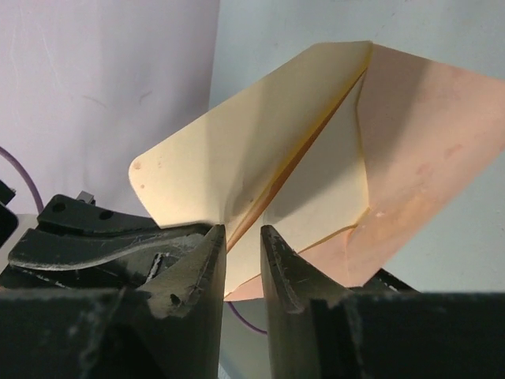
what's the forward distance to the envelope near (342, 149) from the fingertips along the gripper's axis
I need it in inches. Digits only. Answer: 0.8
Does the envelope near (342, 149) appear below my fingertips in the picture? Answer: Nope
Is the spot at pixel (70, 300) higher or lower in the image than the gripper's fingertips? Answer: Lower
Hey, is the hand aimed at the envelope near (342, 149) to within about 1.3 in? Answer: Nope
